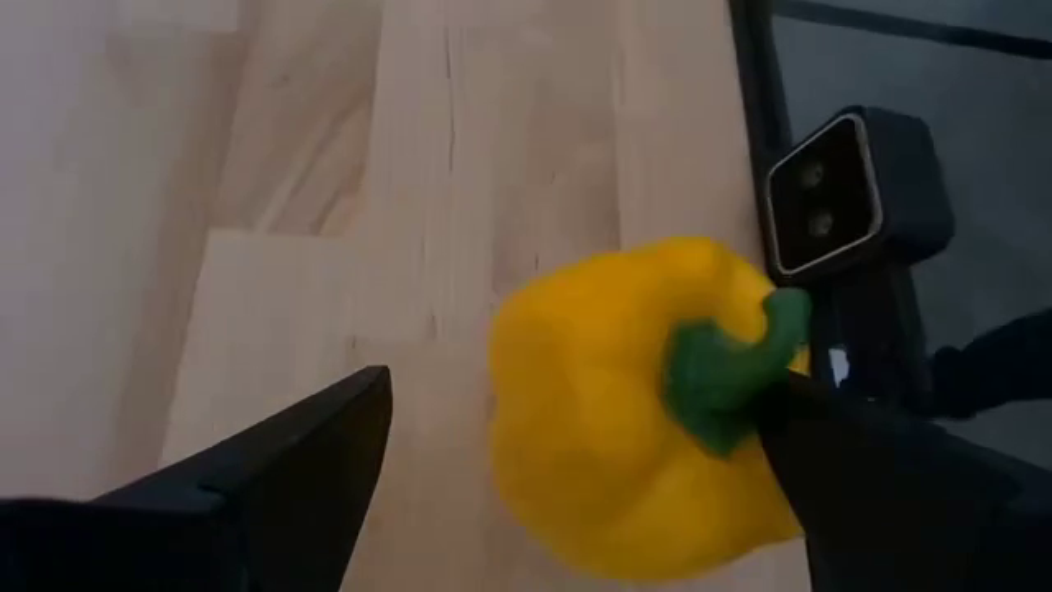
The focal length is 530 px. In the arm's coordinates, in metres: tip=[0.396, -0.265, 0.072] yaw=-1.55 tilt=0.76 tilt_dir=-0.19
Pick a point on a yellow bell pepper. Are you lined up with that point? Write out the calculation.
Yellow bell pepper: pixel (633, 436)
Going straight down, the gripper lands at: (579, 393)
Offset right in the picture ≈ 0.007 m
Offset up in the picture ≈ -0.010 m
Picture right, in the arm's axes = (cos(yaw), sin(yaw)) = (cos(-1.55), sin(-1.55)) = (0.021, -1.000)
Picture up, in the arm's axes = (-sin(yaw), cos(yaw)) = (1.000, 0.021)
Move = offset right × picture right + offset up × picture up = 0.007 × (0.021, -1.000) + (-0.010) × (1.000, 0.021) = (-0.010, -0.007) m
Goal = tip + move = (0.396, -0.265) + (-0.010, -0.007) = (0.386, -0.272) m
Distance to move = √((-0.010)² + (-0.007)²) = 0.012 m
Lined up (within 0.02 m)? 0.012 < 0.02, so yes
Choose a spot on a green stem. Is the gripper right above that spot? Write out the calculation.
Green stem: pixel (722, 370)
Going straight down, the gripper lands at: (579, 393)
Offset right in the picture ≈ 0.024 m
Offset up in the picture ≈ 0.003 m
Picture right, in the arm's axes = (cos(yaw), sin(yaw)) = (cos(-1.55), sin(-1.55)) = (0.021, -1.000)
Picture up, in the arm's axes = (-sin(yaw), cos(yaw)) = (1.000, 0.021)
Move = offset right × picture right + offset up × picture up = 0.024 × (0.021, -1.000) + 0.003 × (1.000, 0.021) = (0.004, -0.024) m
Goal = tip + move = (0.396, -0.265) + (0.004, -0.024) = (0.400, -0.289) m
Distance to move = √(0.004² + (-0.024)²) = 0.024 m
Lined up (within 0.02 m)? 0.024 ≥ 0.02, so no
